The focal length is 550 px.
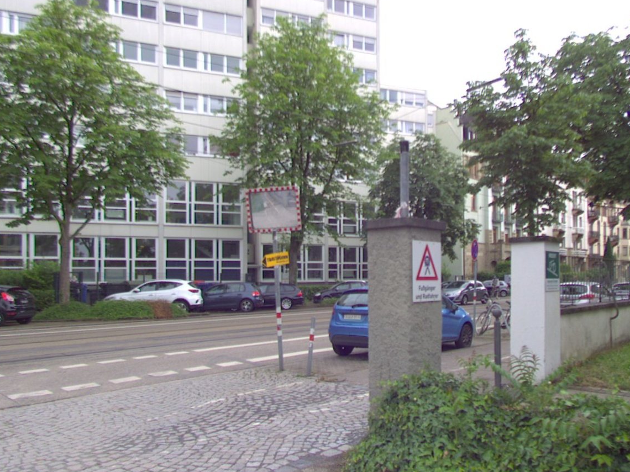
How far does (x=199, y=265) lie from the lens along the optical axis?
1454 inches

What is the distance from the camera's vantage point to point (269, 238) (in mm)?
42506

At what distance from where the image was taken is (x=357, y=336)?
1024 centimetres

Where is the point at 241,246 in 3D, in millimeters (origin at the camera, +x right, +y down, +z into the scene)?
(-4973, 737, 37848)

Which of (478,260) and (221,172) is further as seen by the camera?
(478,260)

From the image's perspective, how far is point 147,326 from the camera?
20.2 m

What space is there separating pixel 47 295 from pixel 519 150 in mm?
22087

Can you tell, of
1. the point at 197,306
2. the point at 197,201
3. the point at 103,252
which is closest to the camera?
the point at 197,306

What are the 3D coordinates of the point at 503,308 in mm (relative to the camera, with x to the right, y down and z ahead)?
(2040, 758, 5846)

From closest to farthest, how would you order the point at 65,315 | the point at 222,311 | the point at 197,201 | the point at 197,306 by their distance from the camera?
the point at 65,315 → the point at 197,306 → the point at 222,311 → the point at 197,201

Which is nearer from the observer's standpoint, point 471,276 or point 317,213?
point 317,213

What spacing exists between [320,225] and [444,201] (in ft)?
82.7

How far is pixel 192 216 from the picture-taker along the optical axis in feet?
121

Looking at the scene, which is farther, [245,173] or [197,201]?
[197,201]

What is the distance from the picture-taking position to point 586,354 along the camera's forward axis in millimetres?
7822

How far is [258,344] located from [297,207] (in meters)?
5.47

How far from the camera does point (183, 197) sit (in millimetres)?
41187

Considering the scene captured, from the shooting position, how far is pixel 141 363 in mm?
10564

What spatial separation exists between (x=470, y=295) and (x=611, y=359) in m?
24.5

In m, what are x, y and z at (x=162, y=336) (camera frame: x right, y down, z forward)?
(-4.32, 2.78, 15.66)

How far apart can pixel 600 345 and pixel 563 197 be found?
9.77 meters

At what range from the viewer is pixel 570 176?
17.2 meters

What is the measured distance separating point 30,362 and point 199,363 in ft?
10.7
